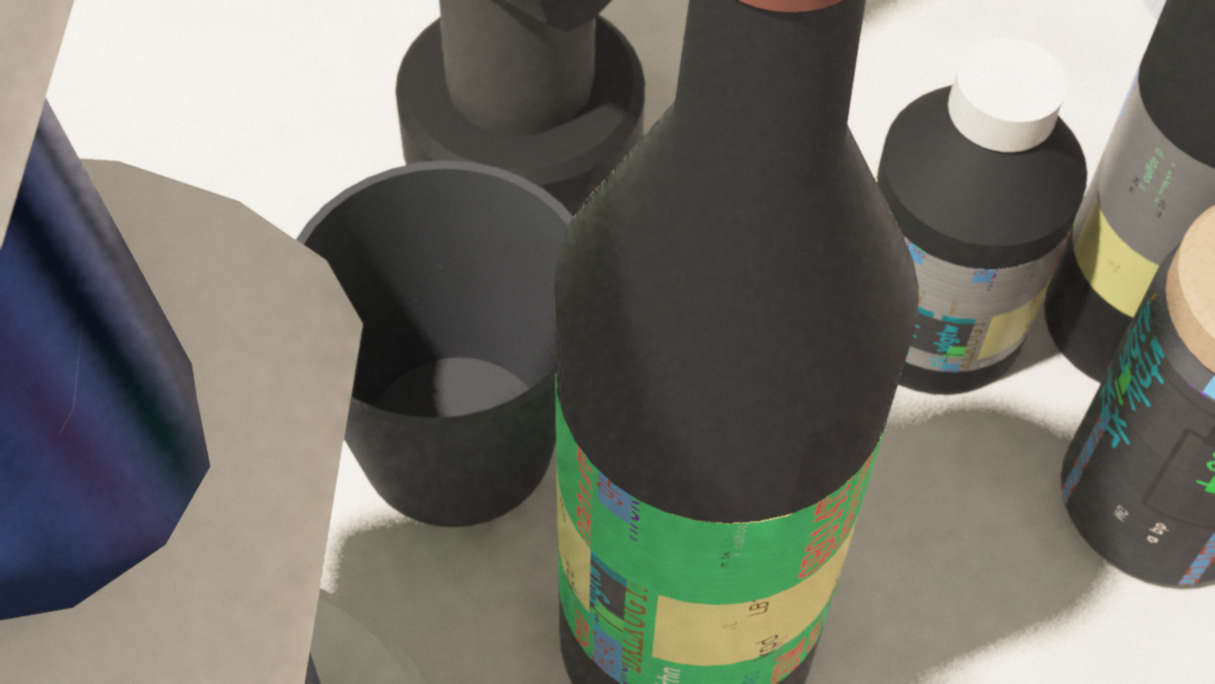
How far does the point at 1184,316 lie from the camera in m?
0.446

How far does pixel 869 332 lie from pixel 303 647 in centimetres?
12.3

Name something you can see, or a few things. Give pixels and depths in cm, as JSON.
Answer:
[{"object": "cup", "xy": [448, 333], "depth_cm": 55.9}]

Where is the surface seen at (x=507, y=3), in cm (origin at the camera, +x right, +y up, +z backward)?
(-3.0, 10.1, -52.5)

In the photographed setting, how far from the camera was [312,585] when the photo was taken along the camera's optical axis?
32.6cm

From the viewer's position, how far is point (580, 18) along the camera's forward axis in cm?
52.0

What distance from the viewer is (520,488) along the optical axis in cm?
53.0

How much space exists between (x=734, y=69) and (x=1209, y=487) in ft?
0.820

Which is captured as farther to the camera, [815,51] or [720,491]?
[720,491]

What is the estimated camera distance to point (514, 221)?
20.26 inches

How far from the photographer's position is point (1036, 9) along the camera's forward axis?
0.659 meters

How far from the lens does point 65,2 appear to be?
8.94 inches

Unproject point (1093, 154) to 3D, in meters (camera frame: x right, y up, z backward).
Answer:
(0.172, 0.066, -0.623)

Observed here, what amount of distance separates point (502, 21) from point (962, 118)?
14.2 cm

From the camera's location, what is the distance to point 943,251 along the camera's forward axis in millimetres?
505

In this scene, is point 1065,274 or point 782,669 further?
point 1065,274

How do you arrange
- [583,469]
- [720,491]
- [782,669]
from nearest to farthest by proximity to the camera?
1. [720,491]
2. [583,469]
3. [782,669]

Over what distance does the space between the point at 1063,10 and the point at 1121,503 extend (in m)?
0.229
